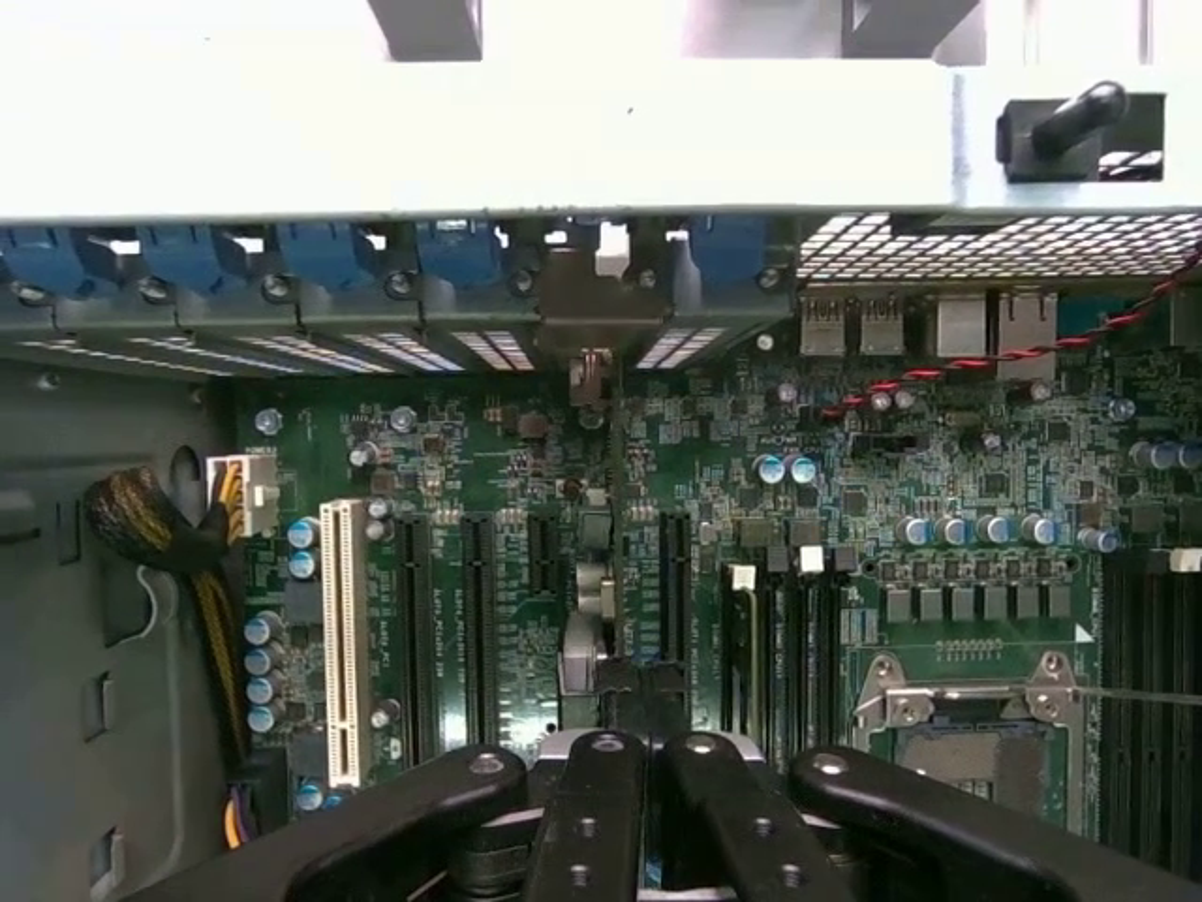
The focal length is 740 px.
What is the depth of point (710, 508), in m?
0.23
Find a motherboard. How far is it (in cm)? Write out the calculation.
Location: (878, 577)
Opposite edges: (247, 560), (1107, 585)
Apparent size = √((1107 - 247)² + (585 - 560)²) = 860 px
Actual size ≈ 27.5 cm
Distance = focal length · actual size / apparent size = 740 · 27.5 / 860 = 23.7 cm
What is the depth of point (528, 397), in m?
0.23
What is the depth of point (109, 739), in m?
0.18
